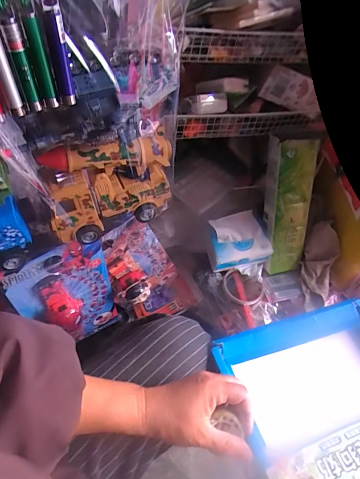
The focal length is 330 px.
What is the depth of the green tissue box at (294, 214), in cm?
65.0
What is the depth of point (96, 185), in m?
0.359
